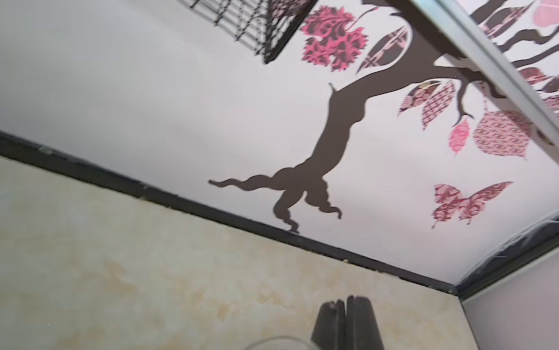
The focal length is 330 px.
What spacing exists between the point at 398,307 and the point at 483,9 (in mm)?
537

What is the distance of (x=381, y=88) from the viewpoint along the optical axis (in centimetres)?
43.0

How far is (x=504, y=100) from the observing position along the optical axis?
0.45 m

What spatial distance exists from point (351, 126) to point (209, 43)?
225 mm

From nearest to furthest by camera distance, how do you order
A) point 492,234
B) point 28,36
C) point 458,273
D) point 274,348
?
point 28,36 < point 274,348 < point 492,234 < point 458,273

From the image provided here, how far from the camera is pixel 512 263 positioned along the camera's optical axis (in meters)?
0.76

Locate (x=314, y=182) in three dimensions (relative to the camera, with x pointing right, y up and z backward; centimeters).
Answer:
(6.3, -1.0, -55.6)

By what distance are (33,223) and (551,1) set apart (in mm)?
640

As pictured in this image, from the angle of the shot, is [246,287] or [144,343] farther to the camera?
[246,287]

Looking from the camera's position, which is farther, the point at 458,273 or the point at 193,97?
the point at 458,273

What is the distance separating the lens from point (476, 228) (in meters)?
0.72

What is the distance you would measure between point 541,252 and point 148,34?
909 millimetres

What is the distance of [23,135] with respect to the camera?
452 mm

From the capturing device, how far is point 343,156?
521 millimetres

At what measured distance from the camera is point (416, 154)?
53.1 centimetres

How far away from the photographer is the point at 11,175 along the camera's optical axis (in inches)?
16.31

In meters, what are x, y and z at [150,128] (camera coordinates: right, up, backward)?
(-0.162, 0.059, -0.455)
